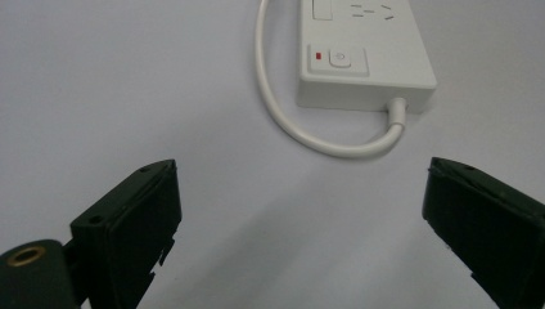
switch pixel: (x=341, y=58)
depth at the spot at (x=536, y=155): 174 millimeters
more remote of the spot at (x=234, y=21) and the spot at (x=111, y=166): the spot at (x=234, y=21)
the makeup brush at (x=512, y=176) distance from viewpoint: not in this picture
